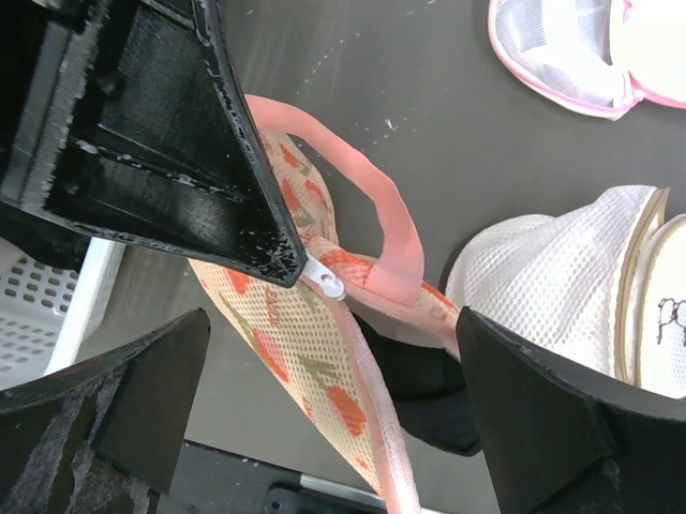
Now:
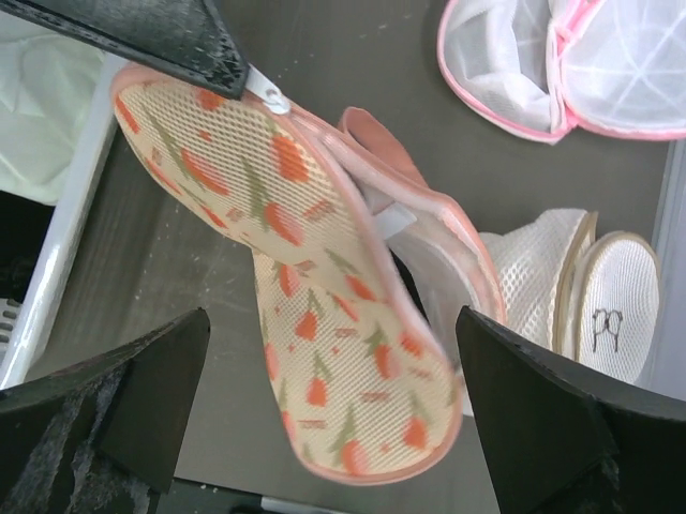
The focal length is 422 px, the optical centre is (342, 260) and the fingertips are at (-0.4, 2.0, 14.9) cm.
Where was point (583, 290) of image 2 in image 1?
[648, 276]
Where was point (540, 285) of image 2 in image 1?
[602, 267]
